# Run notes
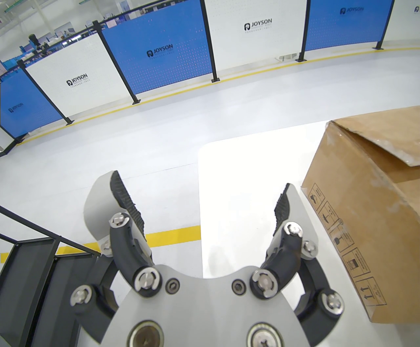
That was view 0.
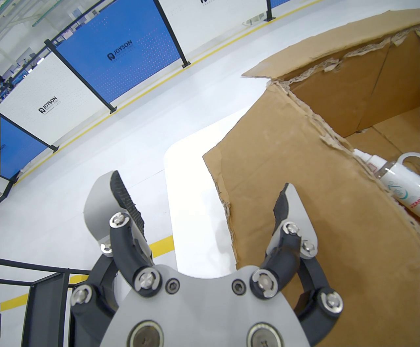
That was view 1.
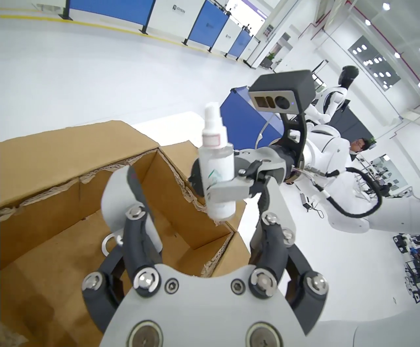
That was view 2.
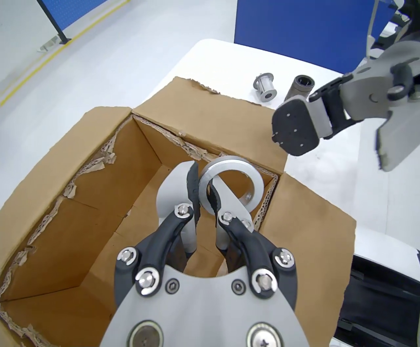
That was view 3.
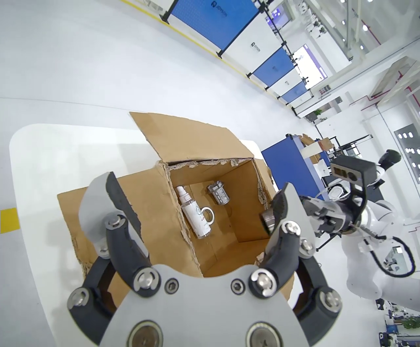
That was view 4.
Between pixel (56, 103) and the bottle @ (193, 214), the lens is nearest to the bottle @ (193, 214).
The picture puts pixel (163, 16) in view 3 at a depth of 2093 mm.
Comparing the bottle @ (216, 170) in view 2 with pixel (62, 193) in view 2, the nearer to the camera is the bottle @ (216, 170) in view 2.
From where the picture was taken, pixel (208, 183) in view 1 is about 321 mm away.
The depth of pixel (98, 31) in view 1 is 1857 mm.
